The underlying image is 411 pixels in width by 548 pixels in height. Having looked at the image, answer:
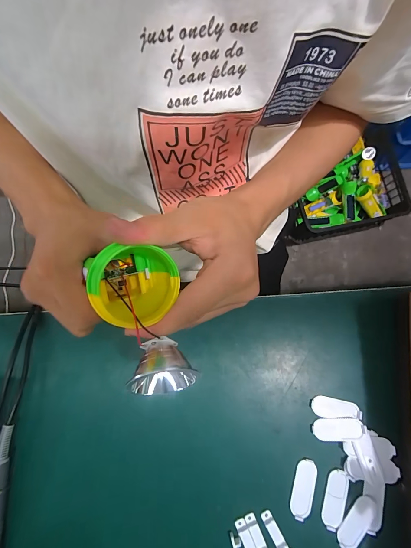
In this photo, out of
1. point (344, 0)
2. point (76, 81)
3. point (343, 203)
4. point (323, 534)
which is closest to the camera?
point (344, 0)

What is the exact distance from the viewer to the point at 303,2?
136 mm

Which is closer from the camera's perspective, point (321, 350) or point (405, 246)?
point (321, 350)

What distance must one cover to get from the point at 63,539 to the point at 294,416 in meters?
0.252

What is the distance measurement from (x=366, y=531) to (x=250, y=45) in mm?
404

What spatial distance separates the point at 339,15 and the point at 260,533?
1.314 feet

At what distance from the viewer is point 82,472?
0.267 metres

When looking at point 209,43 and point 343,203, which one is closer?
point 209,43

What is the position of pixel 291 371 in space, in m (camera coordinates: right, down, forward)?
(0.093, 0.105, 0.287)

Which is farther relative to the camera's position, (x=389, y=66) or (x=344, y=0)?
(x=389, y=66)

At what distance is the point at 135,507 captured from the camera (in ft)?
0.884

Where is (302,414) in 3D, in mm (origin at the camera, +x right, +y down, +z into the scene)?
(101, 145, 277)

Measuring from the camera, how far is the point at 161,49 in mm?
152

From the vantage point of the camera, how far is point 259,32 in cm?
14.4

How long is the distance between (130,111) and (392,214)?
1105mm

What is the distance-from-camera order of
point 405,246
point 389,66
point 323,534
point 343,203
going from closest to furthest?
point 389,66 → point 323,534 → point 343,203 → point 405,246

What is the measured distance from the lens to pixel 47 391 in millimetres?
266

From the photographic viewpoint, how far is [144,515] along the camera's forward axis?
26.6 cm

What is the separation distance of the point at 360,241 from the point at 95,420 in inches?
47.85

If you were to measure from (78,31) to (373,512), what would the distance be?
17.31 inches

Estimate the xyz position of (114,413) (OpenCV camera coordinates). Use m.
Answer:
(-0.096, 0.148, 0.282)

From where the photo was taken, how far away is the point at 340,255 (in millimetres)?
1097

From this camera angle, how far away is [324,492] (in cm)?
25.8
